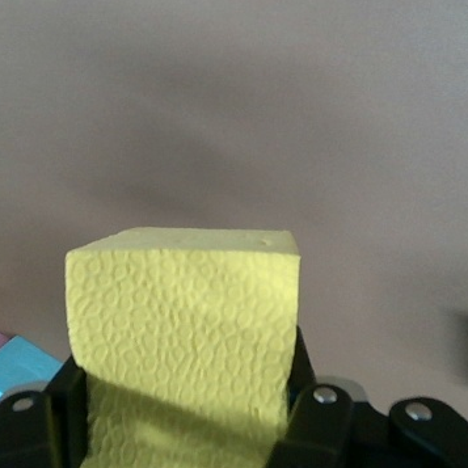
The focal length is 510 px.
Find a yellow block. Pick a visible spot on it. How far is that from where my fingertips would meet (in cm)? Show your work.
Where the fingertips would meet: pixel (193, 346), depth ≈ 16.4 cm
Yellow block: pixel (181, 316), depth ≈ 12.3 cm
Ahead = object depth − fingertip depth = 12.3 − 16.4 = -4.1 cm
Right of the fingertips ≈ 0.0 cm
Down from the fingertips ≈ -2.2 cm
Straight-line distance = √(ahead² + right² + down²) = √((-4.1)² + 0.0² + (-2.2)²) = 4.7 cm
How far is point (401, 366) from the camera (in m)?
0.365
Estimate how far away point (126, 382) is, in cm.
12.5
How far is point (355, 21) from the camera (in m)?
0.325
